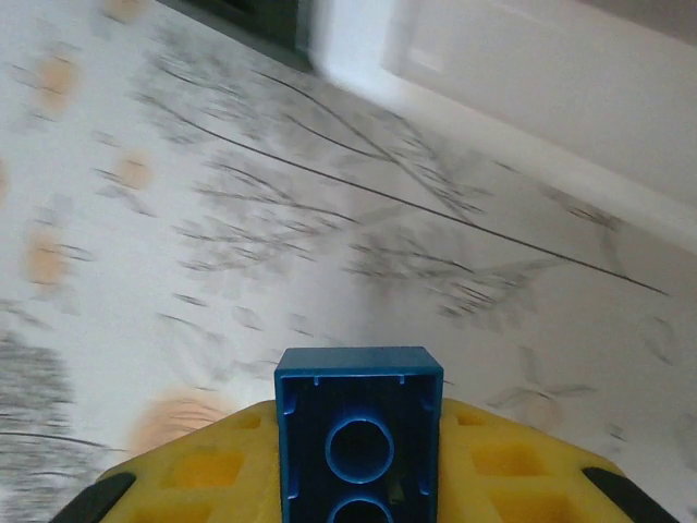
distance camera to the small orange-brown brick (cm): No small orange-brown brick in view
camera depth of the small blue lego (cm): 8.4
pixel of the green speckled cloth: Can't see any green speckled cloth
